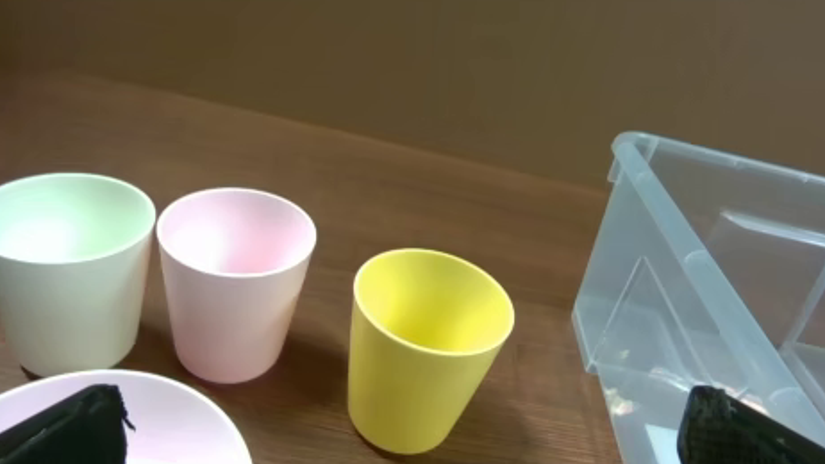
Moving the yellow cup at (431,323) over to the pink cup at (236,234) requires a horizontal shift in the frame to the left.
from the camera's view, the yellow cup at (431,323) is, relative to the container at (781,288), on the left.
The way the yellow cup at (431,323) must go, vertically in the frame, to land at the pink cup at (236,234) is up.
